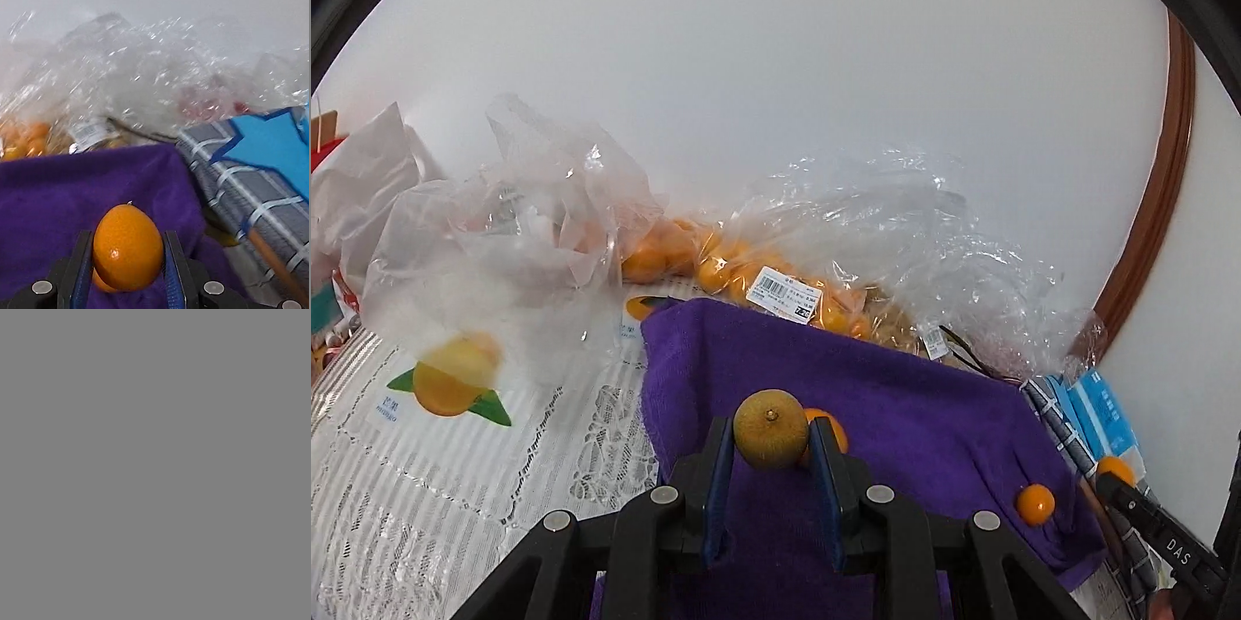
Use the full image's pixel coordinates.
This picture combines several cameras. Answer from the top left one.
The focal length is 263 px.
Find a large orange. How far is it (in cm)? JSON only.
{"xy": [127, 252], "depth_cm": 10.1}
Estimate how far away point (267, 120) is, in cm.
26.1
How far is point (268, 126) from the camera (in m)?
0.253
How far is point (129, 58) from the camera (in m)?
0.347
